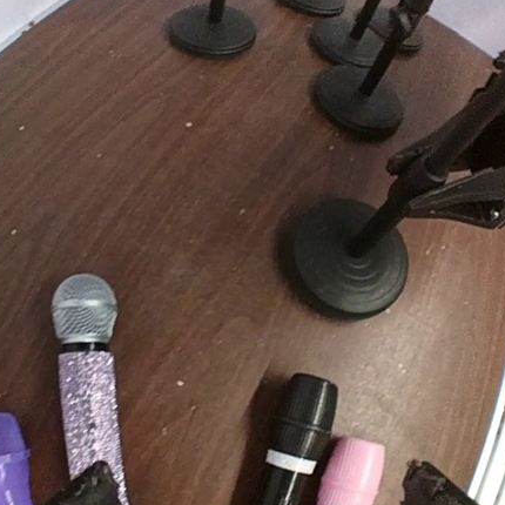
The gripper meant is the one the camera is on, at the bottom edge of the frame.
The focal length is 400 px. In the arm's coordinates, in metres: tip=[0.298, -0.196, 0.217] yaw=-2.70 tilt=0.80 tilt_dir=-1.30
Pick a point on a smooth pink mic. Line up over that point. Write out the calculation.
Smooth pink mic: pixel (350, 479)
Where the gripper would land: (213, 447)
Offset right in the image: about 0.096 m
Offset up in the image: about -0.024 m
Image right, in the arm's axes = (cos(yaw), sin(yaw)) = (cos(-2.70), sin(-2.70)) = (-0.904, -0.427)
Image up, in the arm's axes = (-sin(yaw), cos(yaw)) = (0.427, -0.904)
Move = offset right * image right + offset up * image up = 0.096 * (-0.904, -0.427) + (-0.024) * (0.427, -0.904) = (-0.097, -0.019) m
Target = tip + move = (0.298, -0.196) + (-0.097, -0.019) = (0.201, -0.215) m
Length of the move = sqrt((-0.097)^2 + (-0.019)^2) = 0.099 m
Lined up before the move (within 0.02 m)? 0.099 >= 0.02, so no
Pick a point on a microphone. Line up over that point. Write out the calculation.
Microphone: pixel (85, 303)
Where the gripper would land: (213, 447)
Offset right in the image: about -0.095 m
Offset up in the image: about 0.094 m
Image right, in the arm's axes = (cos(yaw), sin(yaw)) = (cos(-2.70), sin(-2.70)) = (-0.904, -0.427)
Image up, in the arm's axes = (-sin(yaw), cos(yaw)) = (0.427, -0.904)
Move = offset right * image right + offset up * image up = -0.095 * (-0.904, -0.427) + 0.094 * (0.427, -0.904) = (0.126, -0.044) m
Target = tip + move = (0.298, -0.196) + (0.126, -0.044) = (0.424, -0.240) m
Length of the move = sqrt(0.126^2 + (-0.044)^2) = 0.133 m
Lined up before the move (within 0.02 m)? 0.133 >= 0.02, so no
